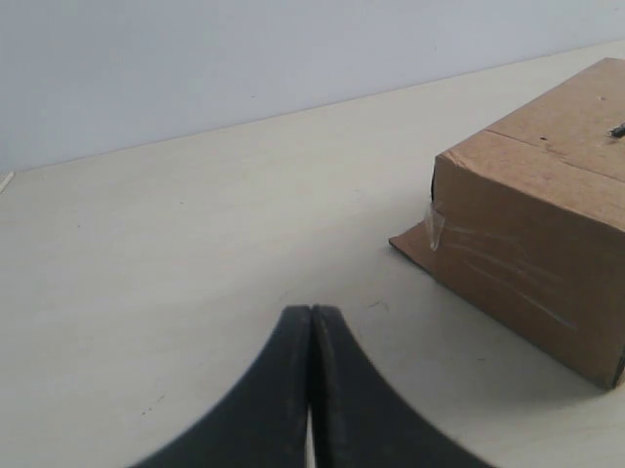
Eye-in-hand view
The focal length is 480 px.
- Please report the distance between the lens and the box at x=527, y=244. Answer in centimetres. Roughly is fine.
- It's roughly 27 centimetres from the lens.
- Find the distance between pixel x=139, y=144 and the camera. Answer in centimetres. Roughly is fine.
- Close to 67 centimetres.
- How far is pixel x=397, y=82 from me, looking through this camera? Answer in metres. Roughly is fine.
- Looks like 0.67 metres.
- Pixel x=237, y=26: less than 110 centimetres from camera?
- Yes.
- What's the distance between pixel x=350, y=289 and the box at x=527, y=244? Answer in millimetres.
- Around 143 millimetres, point to point.
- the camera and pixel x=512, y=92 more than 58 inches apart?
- No.
